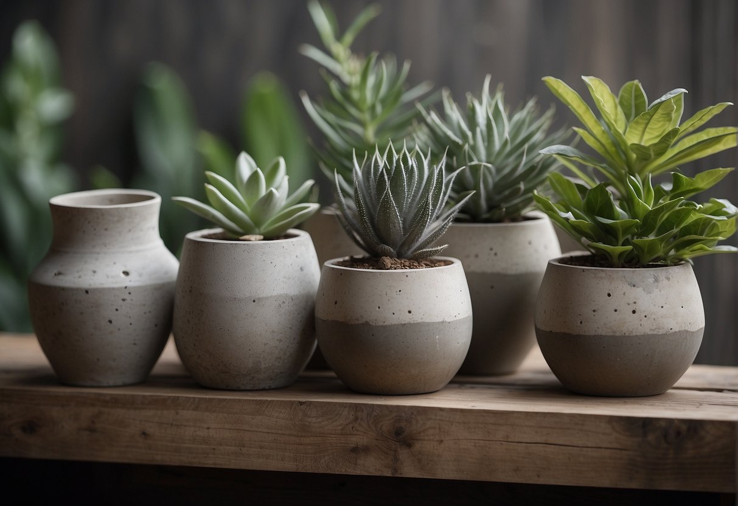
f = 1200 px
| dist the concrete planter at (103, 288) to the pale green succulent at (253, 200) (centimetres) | 12.9 |
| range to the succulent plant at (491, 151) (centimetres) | 91.6 |
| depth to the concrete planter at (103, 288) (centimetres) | 88.7 |
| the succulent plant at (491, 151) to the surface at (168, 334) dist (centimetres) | 28.7 |
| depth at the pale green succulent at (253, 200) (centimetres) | 89.7 |
